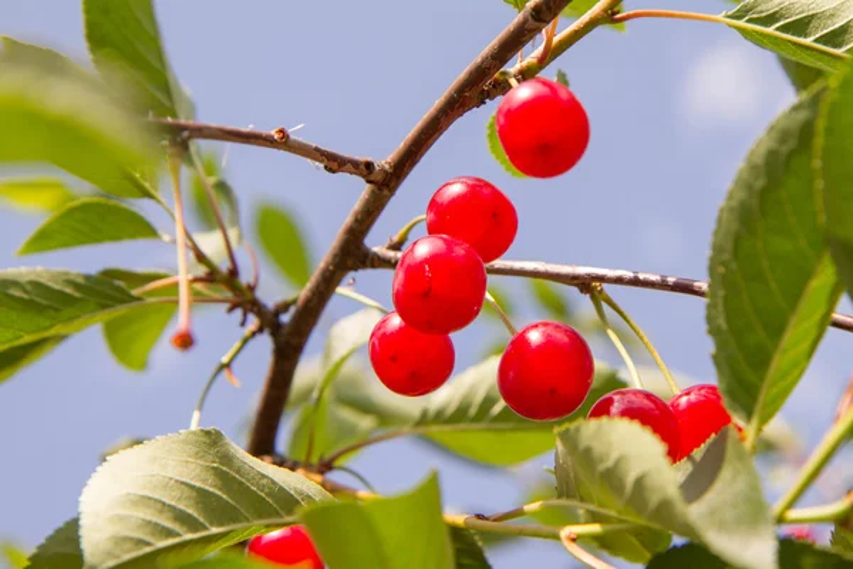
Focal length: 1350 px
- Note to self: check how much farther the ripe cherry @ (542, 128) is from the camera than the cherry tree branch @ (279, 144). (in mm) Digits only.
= 45
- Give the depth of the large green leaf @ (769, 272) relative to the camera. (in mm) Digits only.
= 210
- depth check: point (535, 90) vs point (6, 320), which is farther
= point (6, 320)
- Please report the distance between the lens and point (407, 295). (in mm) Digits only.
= 276
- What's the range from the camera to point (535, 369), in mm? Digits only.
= 281
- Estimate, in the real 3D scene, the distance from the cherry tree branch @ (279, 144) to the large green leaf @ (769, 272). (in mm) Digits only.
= 84
